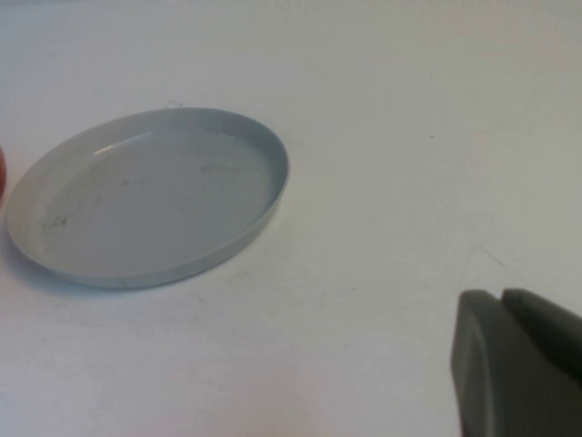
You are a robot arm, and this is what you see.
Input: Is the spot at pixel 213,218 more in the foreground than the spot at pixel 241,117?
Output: yes
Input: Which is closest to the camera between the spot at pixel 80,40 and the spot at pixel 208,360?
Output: the spot at pixel 208,360
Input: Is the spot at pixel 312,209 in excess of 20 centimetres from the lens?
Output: yes
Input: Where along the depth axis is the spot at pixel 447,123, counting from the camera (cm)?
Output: approx. 40.5 centimetres
